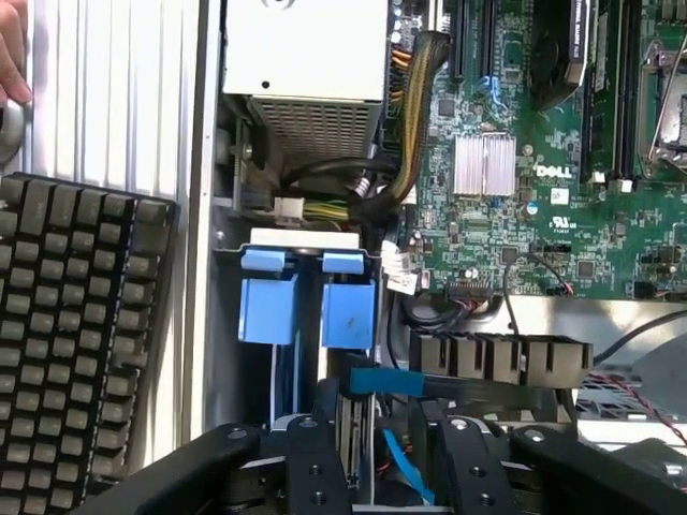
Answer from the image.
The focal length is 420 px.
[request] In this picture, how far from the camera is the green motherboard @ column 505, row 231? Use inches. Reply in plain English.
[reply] From the look of it, the green motherboard @ column 505, row 231 is 12.3 in from the camera.
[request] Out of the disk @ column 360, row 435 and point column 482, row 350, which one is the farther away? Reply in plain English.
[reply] For the disk @ column 360, row 435 versus point column 482, row 350, the deeper object is point column 482, row 350.
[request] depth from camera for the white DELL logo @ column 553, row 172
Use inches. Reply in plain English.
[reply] Along the camera's viewing axis, the white DELL logo @ column 553, row 172 is 12.3 in out.
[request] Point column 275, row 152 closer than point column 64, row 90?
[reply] yes
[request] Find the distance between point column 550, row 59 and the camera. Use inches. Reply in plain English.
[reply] The image puts point column 550, row 59 at a depth of 10.5 in.
